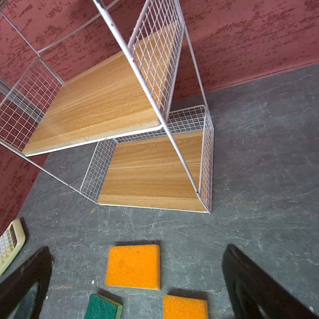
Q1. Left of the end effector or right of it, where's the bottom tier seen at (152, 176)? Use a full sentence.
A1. To grasp the bottom tier seen at (152, 176), the jaws have to slide right.

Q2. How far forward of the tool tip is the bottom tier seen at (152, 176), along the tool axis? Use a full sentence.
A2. The along-axis distance from the fingertips to the bottom tier seen at (152, 176) works out to 32 cm.

